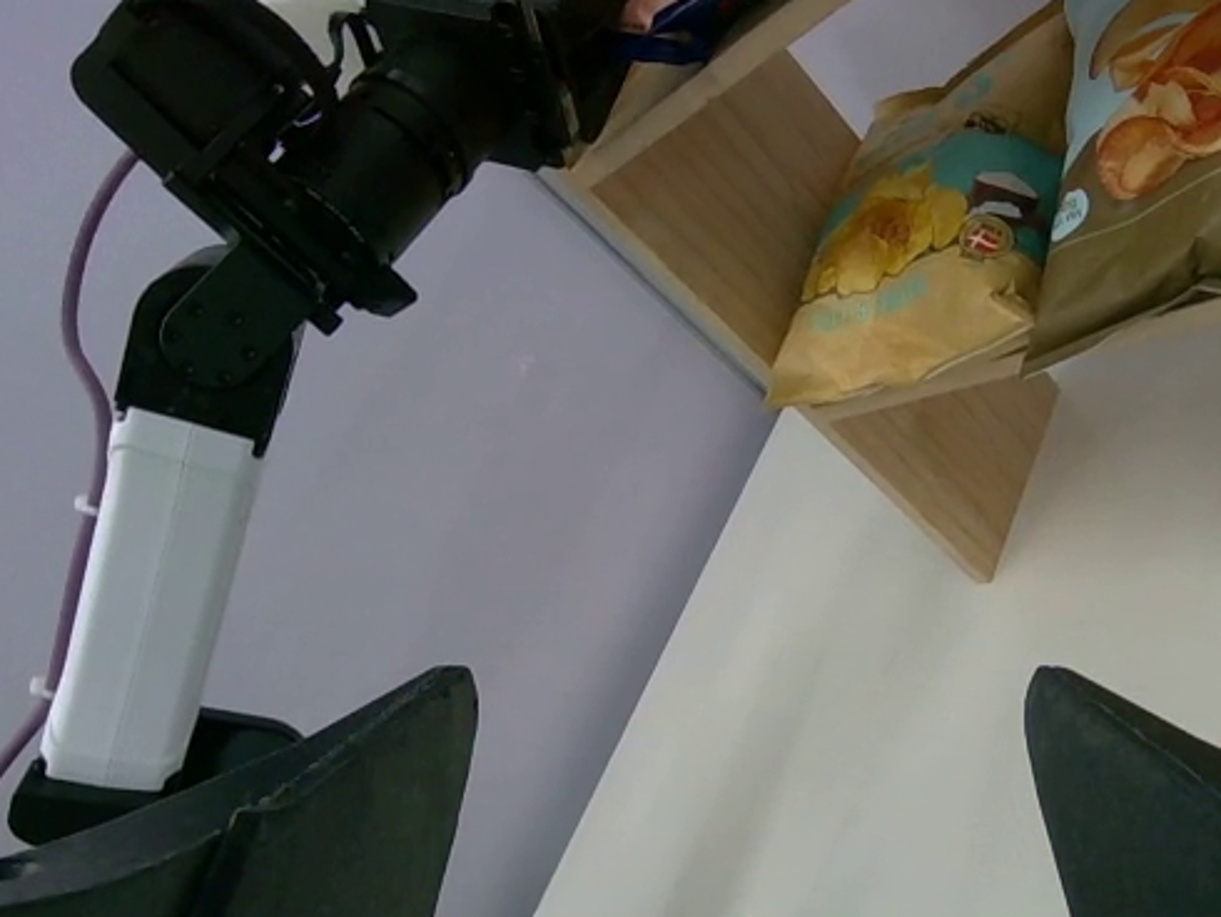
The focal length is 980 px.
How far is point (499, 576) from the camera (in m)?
0.986
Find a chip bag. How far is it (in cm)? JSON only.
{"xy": [923, 282], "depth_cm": 52.8}
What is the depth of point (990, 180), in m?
0.520
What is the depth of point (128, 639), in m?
0.414
